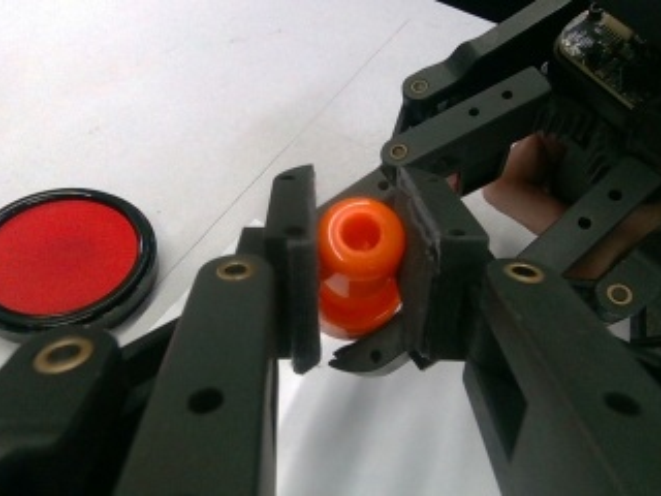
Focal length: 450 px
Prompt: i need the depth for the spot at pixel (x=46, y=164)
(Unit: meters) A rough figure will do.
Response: 0.21m

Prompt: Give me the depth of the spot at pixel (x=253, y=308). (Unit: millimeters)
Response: 68mm

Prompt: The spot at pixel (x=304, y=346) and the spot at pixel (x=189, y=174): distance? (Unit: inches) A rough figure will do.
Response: 6in

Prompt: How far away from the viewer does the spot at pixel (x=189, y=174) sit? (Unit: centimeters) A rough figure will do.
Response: 22cm

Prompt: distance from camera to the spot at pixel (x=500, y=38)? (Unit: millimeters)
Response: 134mm

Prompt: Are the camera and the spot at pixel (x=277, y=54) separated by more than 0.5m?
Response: No

